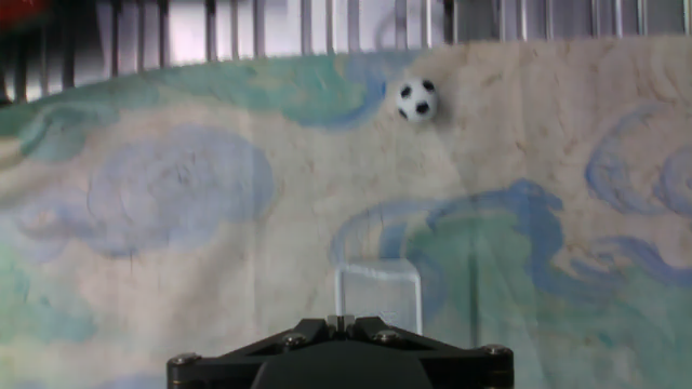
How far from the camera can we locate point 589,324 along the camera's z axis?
393mm

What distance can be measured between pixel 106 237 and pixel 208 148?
0.107 m

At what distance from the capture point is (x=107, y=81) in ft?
1.284

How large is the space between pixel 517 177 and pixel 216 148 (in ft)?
0.807

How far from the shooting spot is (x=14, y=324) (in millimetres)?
388

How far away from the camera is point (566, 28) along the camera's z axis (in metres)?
0.404

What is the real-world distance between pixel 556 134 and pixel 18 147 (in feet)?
1.415

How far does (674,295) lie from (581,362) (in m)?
0.093

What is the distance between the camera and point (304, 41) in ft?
1.324

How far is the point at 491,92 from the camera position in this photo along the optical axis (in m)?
0.402

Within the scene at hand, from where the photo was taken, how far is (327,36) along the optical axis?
1.325 feet

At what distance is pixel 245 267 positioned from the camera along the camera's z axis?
393 mm

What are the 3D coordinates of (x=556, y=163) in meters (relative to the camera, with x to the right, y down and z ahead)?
(0.169, -0.021, 0.399)

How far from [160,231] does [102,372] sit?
0.388 ft

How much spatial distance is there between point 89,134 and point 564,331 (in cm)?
41.2

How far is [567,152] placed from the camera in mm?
400

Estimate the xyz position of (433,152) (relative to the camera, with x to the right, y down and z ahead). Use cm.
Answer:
(6.9, -3.0, 39.9)

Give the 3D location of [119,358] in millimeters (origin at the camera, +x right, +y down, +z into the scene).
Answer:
(-181, 133, 387)
